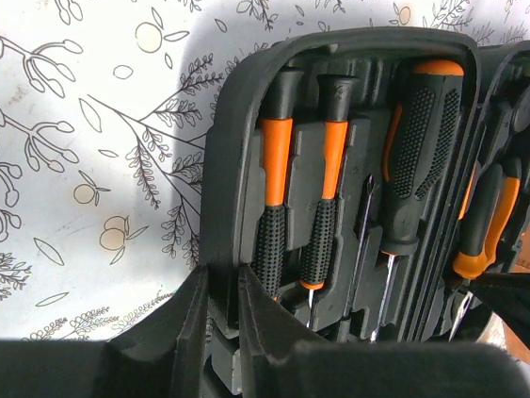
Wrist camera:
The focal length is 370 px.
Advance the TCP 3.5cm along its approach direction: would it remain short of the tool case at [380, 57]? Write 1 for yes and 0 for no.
1
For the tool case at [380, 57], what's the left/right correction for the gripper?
2.6in to the right
